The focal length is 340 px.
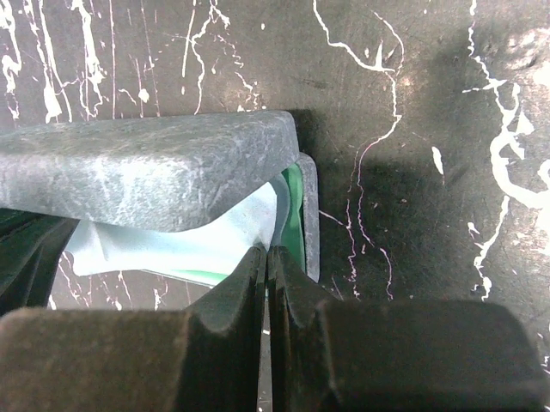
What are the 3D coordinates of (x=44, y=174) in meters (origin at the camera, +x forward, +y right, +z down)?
(0.088, -0.061, -0.009)

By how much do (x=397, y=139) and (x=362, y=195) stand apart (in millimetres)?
26

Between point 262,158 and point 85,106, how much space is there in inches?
5.95

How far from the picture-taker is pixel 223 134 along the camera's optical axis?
0.301ft

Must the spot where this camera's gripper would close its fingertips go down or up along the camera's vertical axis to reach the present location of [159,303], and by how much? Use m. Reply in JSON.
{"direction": "down", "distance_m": 0.045}

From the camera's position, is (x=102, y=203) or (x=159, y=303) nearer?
(x=102, y=203)

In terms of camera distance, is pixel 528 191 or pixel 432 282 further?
pixel 432 282

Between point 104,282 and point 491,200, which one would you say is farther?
point 104,282

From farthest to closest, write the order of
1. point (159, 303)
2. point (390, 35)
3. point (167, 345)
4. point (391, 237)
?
point (159, 303)
point (391, 237)
point (390, 35)
point (167, 345)

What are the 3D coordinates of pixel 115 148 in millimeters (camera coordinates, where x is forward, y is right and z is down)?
(87, -41, -16)

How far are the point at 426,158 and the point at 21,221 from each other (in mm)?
166

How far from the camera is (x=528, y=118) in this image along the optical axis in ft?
0.35

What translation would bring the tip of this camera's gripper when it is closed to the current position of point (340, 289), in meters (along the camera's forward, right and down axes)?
(0.006, 0.038, 0.020)

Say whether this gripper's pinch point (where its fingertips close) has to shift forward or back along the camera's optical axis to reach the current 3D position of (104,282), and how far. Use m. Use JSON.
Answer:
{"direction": "forward", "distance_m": 0.094}

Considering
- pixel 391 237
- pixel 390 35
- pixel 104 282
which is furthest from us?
pixel 104 282

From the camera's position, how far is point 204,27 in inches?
5.80

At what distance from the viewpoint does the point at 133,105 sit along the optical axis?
179 mm

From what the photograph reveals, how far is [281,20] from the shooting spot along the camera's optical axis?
0.432 feet

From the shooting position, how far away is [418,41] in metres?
0.11

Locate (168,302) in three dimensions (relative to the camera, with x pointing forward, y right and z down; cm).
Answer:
(21.6, -6.8, 6.0)

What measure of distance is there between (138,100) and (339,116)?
10.9 cm

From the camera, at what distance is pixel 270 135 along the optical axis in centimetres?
10.5

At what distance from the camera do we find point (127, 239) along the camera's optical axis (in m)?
0.18

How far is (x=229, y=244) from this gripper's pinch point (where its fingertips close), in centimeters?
1.8

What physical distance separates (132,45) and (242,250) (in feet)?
0.38

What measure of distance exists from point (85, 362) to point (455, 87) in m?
0.13

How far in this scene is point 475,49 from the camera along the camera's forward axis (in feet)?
0.35
